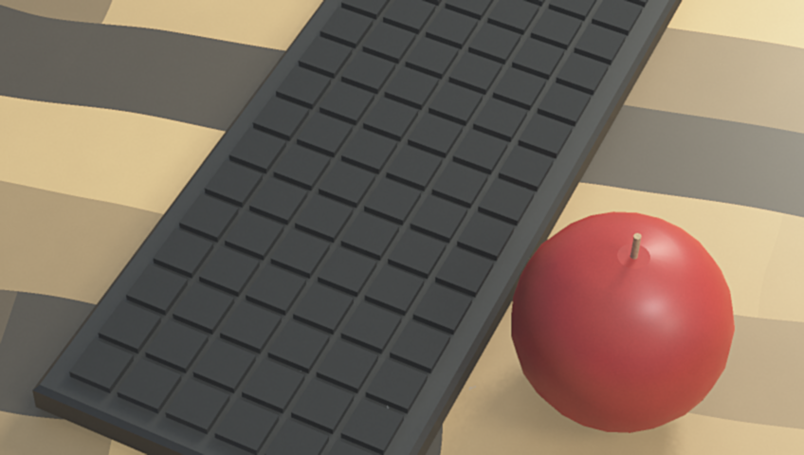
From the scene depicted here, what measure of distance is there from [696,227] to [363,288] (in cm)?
13.5

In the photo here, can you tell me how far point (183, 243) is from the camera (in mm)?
712

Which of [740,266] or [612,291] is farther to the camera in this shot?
[740,266]

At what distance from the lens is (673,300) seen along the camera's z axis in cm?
63.8

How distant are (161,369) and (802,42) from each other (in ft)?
1.026

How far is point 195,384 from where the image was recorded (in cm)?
67.1

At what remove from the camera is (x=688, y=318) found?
0.639 meters

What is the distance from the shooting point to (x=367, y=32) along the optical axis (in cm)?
79.1

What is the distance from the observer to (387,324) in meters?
0.690

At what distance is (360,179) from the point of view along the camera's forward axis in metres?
0.735

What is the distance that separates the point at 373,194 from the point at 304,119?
0.160ft

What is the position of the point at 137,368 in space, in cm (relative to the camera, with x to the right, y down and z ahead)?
(-9.1, 4.9, 67.5)

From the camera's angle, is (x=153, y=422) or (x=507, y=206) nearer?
(x=153, y=422)

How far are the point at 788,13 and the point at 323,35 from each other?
0.199 metres

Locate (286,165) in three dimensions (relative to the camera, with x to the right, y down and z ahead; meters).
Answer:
(-0.043, -0.023, 0.739)

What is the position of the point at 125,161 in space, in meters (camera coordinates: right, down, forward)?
(-0.107, -0.026, 0.761)

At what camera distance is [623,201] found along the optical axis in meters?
0.754

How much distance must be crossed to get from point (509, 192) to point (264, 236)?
9.3 cm

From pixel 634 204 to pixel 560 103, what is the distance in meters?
0.049

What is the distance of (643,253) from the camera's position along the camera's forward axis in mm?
645
